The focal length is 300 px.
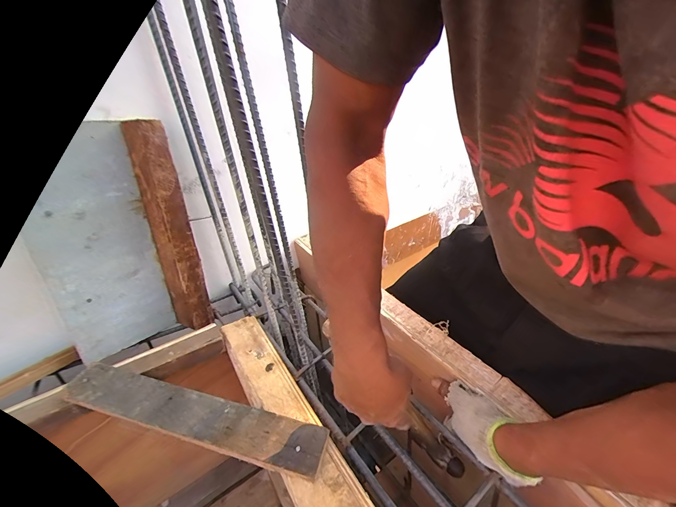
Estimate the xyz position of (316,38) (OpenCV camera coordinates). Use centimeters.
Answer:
(-1.6, -15.9, 22.3)

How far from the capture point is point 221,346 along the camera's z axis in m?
0.523

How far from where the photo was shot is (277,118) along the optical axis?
0.527 m

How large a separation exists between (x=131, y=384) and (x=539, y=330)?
54.8 centimetres

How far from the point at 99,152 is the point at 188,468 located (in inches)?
24.90

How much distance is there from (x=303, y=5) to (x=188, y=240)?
43.9 centimetres

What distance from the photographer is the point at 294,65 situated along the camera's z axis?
34.2 centimetres

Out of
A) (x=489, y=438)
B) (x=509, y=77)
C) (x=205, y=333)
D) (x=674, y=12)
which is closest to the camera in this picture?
(x=674, y=12)

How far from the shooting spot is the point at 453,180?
1.161 m

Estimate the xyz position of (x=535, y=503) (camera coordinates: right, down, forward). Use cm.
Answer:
(25.7, 32.4, 39.2)

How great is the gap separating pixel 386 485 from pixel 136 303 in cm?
63.0

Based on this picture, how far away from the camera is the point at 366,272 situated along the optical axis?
28.4 cm

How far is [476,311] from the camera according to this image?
17.16 inches

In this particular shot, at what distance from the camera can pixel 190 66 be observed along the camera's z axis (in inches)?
19.61

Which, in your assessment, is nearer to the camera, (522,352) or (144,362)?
(522,352)

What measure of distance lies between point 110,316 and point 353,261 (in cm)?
48.5

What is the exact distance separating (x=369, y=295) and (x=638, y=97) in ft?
0.696

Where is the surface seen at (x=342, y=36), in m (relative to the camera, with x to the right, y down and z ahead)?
(0.003, -0.151, 0.211)

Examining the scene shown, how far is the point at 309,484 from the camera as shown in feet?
1.108

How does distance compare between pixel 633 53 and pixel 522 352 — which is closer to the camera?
pixel 633 53

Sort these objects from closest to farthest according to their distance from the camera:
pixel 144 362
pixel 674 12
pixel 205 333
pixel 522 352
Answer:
pixel 674 12 → pixel 522 352 → pixel 144 362 → pixel 205 333

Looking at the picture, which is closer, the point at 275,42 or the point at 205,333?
the point at 205,333

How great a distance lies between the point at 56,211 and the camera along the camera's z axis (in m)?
0.430
